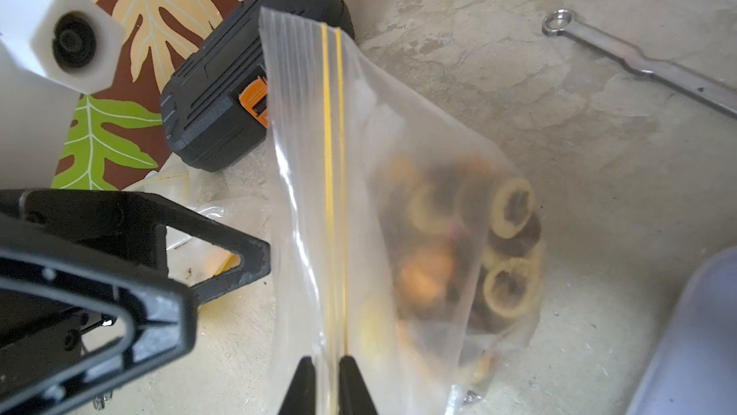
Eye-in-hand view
<question>The thin wrench sits on which side of the fingers, left or right?</question>
<answer>Right.</answer>
<question>From the fingertips, how would one move along the gripper's axes to arrive at the black case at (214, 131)?</question>
<answer>12.2 cm to the left, 0.4 cm up, 26.1 cm forward.</answer>
<question>Forward gap along the gripper's axis between gripper tips and the thin wrench?</question>
<answer>17.2 cm.</answer>
<question>Compute the up-down displacement of the thin wrench from the gripper's pointing axis in the tool frame.</question>
<answer>8.3 cm up.</answer>
